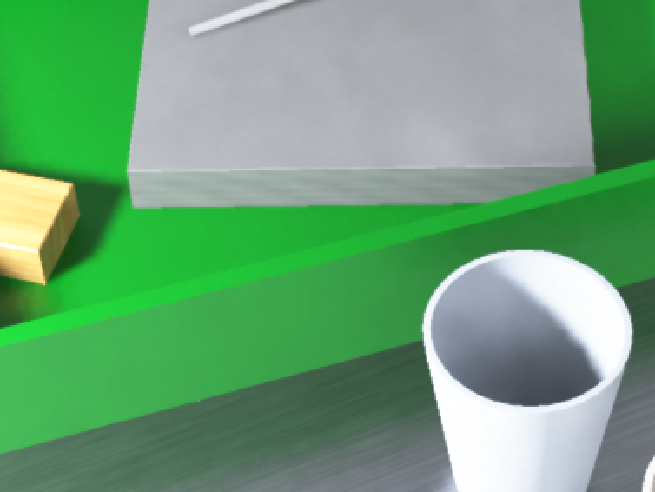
How far does the camera sit from the cup near x=525, y=359, in mm? Number only. Answer: 930
How far is point x=183, y=112 from me, looking through this camera, in mm? Number only. Answer: 1060
For this image, determine the depth of point x=256, y=319. Report lengths in mm. Number only. Answer: 944
How far from point x=256, y=319 is the cup near x=525, y=359, in mm? Number only. Answer: 125
What's the camera's distance to point x=235, y=152, in mm? Number only. Answer: 1039
